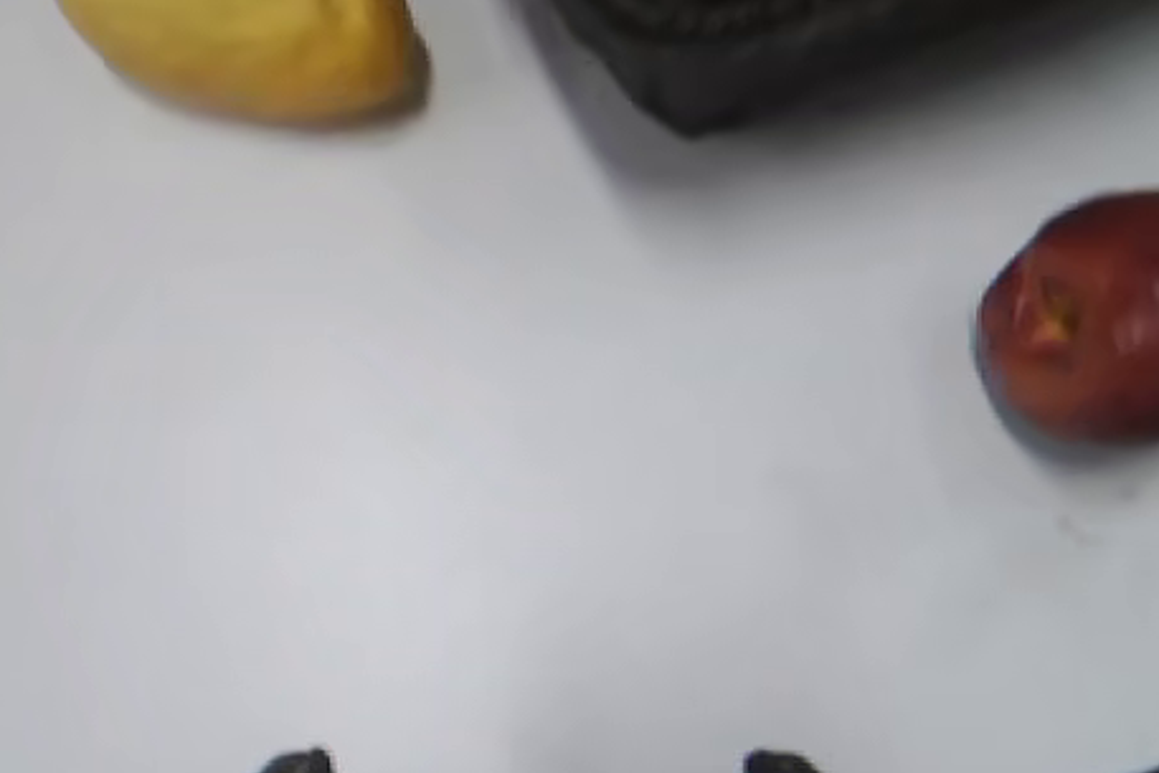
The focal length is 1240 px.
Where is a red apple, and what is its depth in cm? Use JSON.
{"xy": [1142, 313], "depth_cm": 33.6}
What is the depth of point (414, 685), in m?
0.387
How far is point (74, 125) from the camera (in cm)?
43.4
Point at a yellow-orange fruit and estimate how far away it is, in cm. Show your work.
Position in the image: (237, 24)
Opposite edges: (79, 34), (419, 34)
Size in pixels = 419 − 79 = 340 px
Actual size ≈ 11.0 cm
Depth = focal length × actual size ÷ size in pixels = 1240 × 11.0 ÷ 340 = 40.1 cm
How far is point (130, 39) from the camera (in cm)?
40.0
